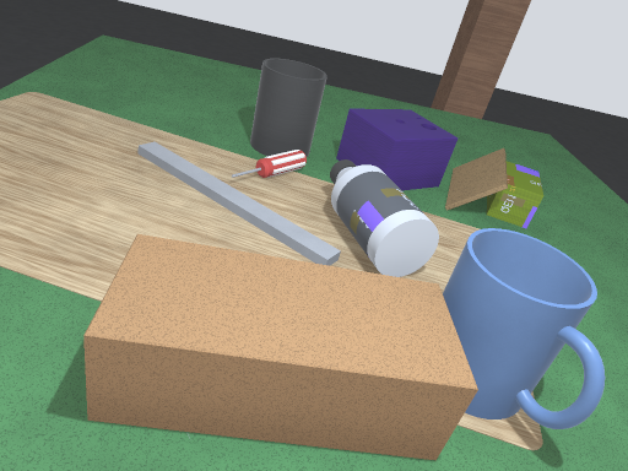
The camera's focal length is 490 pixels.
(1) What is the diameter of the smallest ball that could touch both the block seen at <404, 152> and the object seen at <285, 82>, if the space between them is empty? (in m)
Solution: 0.036 metres
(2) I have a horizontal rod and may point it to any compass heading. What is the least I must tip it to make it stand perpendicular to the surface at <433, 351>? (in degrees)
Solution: 90 degrees
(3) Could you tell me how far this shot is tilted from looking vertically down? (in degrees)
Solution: 58 degrees
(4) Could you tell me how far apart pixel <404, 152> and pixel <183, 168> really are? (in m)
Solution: 0.245 metres
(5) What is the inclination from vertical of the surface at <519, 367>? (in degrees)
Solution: 0 degrees
